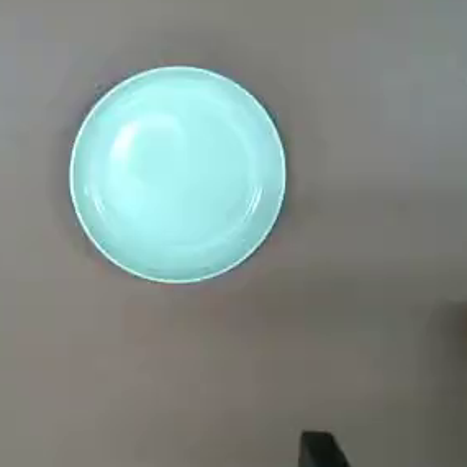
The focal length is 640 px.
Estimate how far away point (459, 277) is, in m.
0.630
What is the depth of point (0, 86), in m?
0.598
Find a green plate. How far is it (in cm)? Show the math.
Location: (177, 159)
Opposite edges: (177, 68), (177, 282)
Span in the image = 282 − 68 = 214 px
Physical span ≈ 19.9 cm
Distance from the camera = focal length × physical span ÷ span in the image = 640 × 19.9 ÷ 214 = 59.5 cm
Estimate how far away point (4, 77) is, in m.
0.597
